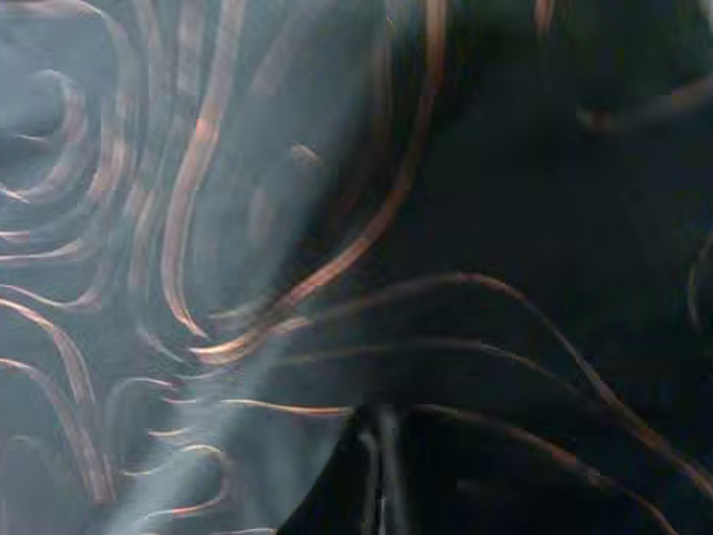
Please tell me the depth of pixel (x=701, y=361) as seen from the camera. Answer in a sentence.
The z-distance from the camera to pixel (x=701, y=361) is 7.3 centimeters.

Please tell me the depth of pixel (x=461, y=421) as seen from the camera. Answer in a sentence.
The z-distance from the camera to pixel (x=461, y=421) is 9.2 centimeters.

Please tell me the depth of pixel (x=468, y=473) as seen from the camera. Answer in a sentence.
The z-distance from the camera to pixel (x=468, y=473) is 9.2 centimeters.

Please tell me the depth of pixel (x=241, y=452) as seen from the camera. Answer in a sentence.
The z-distance from the camera to pixel (x=241, y=452) is 11.8 centimeters.

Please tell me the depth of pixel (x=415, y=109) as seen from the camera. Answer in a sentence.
The z-distance from the camera to pixel (x=415, y=109) is 8.9 centimeters.

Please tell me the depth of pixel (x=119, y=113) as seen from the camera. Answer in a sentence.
The z-distance from the camera to pixel (x=119, y=113) is 12.7 centimeters.

